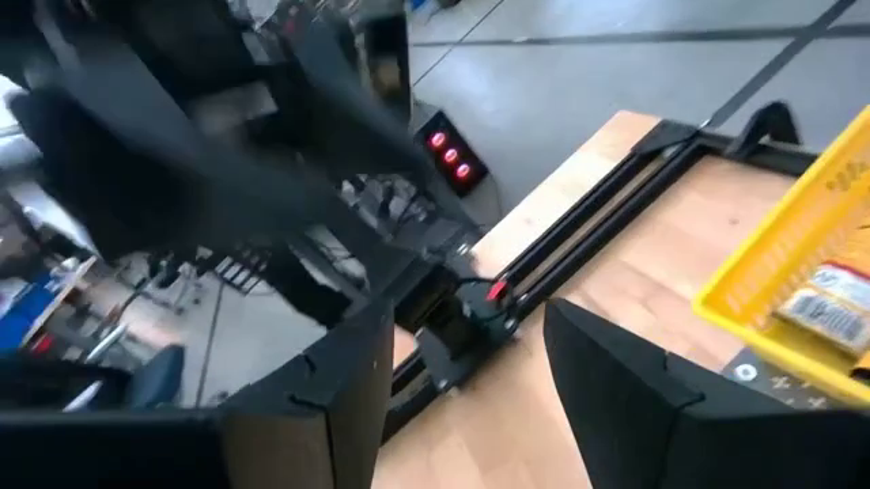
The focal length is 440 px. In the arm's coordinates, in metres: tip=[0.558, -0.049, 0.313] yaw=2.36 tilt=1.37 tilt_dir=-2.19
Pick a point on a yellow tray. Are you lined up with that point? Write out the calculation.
Yellow tray: at (782, 273)
Going straight down, the gripper lands: below the picture
Gap right in the picture ~ 0.089 m
Gap up in the picture ~ 0.089 m
Picture right, in the arm's axes = (cos(yaw), sin(yaw)) = (cos(2.36), sin(2.36)) = (-0.710, 0.704)
Picture up, in the arm's axes = (-sin(yaw), cos(yaw)) = (-0.704, -0.710)
Move = gap right * picture right + gap up * picture up = 0.089 * (-0.710, 0.704) + 0.089 * (-0.704, -0.710) = (-0.126, -0.001) m
Goal = tip + move = (0.558, -0.049) + (-0.126, -0.001) = (0.432, -0.050) m
Distance to move = sqrt((-0.126)**2 + (-0.001)**2) = 0.126 m
Lined up (within 0.02 m)? 0.126 >= 0.02, so no
